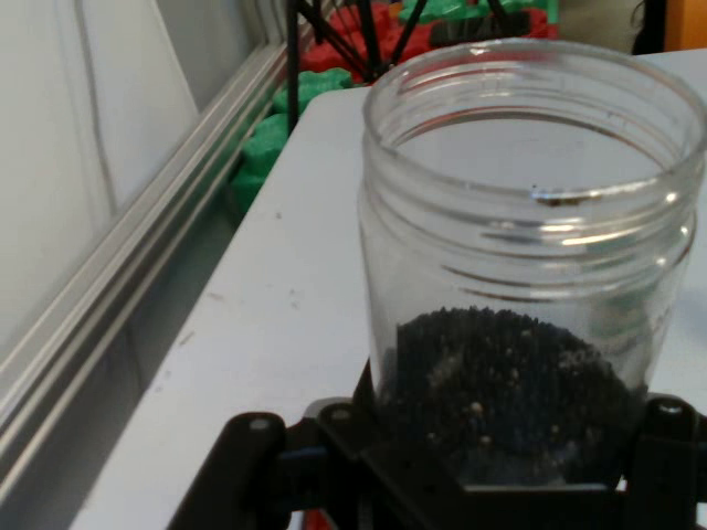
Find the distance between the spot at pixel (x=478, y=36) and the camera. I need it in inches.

40.4 inches.

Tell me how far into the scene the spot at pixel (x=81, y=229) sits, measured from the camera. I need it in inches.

29.6 inches.

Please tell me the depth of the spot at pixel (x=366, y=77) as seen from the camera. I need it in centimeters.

100.7 centimeters.

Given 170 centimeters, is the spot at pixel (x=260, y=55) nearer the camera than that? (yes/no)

Yes.

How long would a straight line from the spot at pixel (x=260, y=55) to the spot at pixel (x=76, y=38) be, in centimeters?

40.7 centimeters.

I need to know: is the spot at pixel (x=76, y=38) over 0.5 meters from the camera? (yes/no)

Yes.

